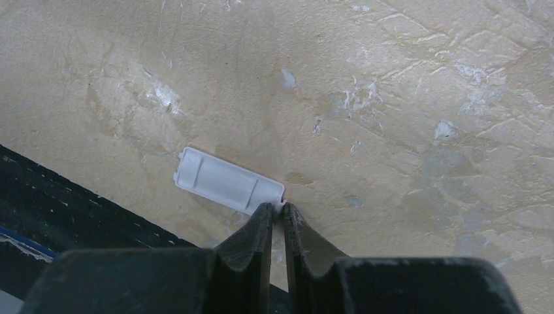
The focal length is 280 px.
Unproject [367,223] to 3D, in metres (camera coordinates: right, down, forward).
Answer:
(0.045, 0.033, 0.151)

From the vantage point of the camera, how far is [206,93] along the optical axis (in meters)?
0.138

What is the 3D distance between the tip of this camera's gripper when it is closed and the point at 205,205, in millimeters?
42

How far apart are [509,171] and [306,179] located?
0.097 metres

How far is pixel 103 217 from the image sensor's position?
171mm

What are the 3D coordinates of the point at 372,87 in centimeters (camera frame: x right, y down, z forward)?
(4.1, -3.3, 12.8)

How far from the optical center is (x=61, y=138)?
0.154 meters

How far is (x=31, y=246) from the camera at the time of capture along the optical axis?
0.183 m

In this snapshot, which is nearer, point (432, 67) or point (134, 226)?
point (432, 67)

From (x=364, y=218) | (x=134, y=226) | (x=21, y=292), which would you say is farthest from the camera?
(x=21, y=292)

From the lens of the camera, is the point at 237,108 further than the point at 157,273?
Yes

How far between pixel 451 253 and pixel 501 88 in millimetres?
86

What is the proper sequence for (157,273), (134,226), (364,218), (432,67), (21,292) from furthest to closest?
(21,292) > (134,226) > (364,218) > (432,67) > (157,273)

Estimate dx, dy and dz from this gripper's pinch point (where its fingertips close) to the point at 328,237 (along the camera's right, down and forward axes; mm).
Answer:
(28, 16, 8)

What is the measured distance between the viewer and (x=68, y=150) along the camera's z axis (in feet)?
0.511

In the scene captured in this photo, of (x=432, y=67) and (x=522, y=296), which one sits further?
(x=522, y=296)

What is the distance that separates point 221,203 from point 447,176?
0.116 metres

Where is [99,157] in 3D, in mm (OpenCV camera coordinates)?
(-101, -2, 156)

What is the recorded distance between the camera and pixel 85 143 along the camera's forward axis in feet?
0.503

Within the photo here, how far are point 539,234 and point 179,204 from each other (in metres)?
0.190

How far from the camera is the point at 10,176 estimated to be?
0.553 feet

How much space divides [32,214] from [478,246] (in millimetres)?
262

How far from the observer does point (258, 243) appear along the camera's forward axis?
0.089m

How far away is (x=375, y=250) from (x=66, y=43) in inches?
7.49

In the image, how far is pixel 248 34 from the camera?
0.127 m

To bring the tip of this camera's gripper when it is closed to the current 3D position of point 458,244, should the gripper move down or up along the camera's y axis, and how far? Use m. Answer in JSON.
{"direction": "down", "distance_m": 0.018}

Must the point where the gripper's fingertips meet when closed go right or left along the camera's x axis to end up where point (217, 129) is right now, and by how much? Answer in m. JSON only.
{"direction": "left", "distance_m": 0.031}
